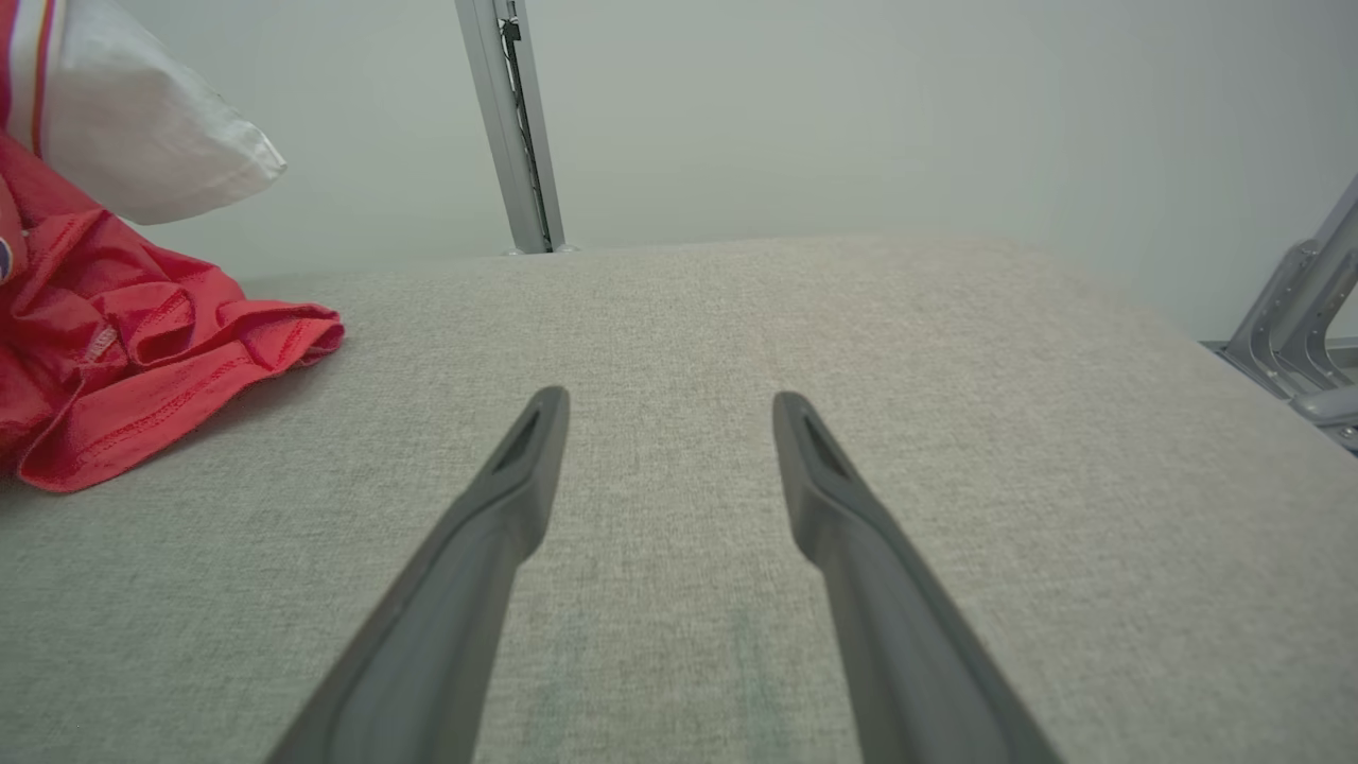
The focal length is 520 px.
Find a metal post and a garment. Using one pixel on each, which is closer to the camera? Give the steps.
Metal post: at (510, 128), depth ≈ 56.2 cm
Garment: at (117, 340), depth ≈ 21.0 cm
Depths: 21.0 < 56.2
Answer: garment
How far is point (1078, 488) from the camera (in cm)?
17.6
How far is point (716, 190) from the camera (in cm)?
60.3
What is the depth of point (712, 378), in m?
0.23
